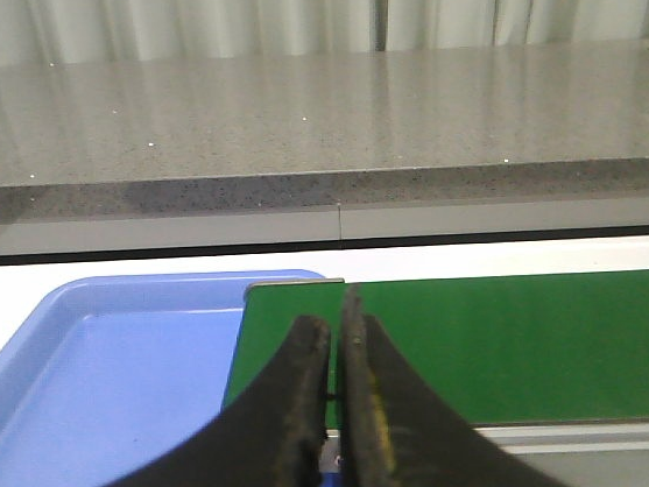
### Tell me the distance from the camera to the point at (417, 183). Report lengths in cm.
60.0 cm.

### How far does the point at (212, 200) sit from the point at (599, 364)? Report lengths in cm.
40.8 cm.

### Which of the point at (302, 306) and the point at (599, 364) is at the front, depth-wise?
The point at (599, 364).

### depth from camera for the point at (89, 138)
Report lengths in cm.
73.8 cm.

